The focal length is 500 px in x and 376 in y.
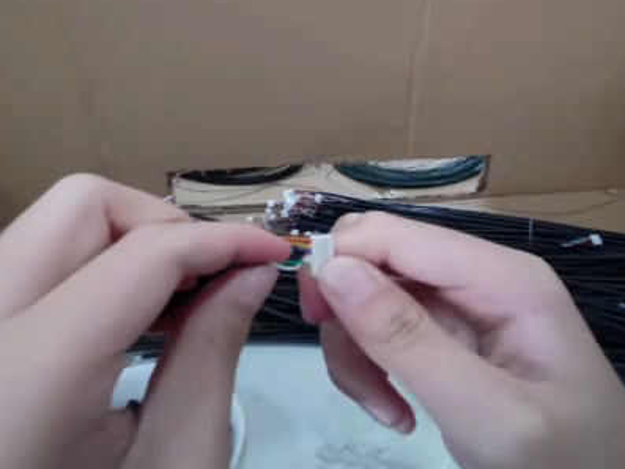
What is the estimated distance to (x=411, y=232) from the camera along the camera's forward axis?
0.452ft

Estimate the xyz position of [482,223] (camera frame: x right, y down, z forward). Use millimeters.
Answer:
(180, -19, 563)

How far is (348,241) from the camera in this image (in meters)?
0.139

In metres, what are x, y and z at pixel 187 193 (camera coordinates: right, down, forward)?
(-0.168, -0.072, 0.665)

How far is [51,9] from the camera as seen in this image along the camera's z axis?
421 millimetres

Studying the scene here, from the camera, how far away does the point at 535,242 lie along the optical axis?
0.538 metres

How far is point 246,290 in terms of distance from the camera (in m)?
0.129

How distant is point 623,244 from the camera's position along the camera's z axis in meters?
0.523

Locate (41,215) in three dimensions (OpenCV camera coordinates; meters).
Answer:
(-0.056, -0.005, 0.101)

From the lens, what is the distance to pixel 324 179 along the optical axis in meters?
0.735

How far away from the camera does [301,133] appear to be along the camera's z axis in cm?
57.6

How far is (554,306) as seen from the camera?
13.6cm
